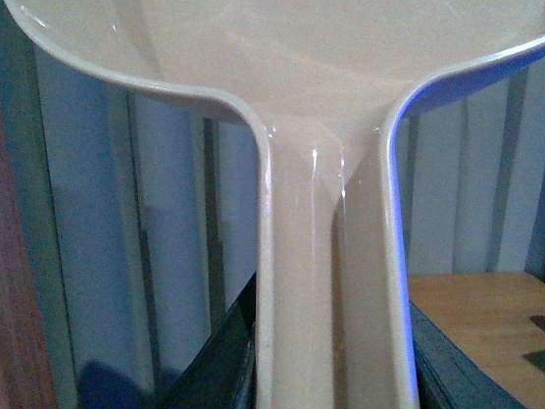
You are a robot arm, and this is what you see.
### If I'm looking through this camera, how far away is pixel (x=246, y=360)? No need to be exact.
About 7 cm from the camera.

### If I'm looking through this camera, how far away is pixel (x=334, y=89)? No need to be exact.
About 15 cm from the camera.

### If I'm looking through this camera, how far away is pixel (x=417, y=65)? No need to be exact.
About 15 cm from the camera.

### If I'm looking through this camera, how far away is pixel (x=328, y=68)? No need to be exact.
About 16 cm from the camera.

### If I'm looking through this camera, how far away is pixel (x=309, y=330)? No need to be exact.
About 8 cm from the camera.

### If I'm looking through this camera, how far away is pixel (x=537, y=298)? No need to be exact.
About 68 cm from the camera.

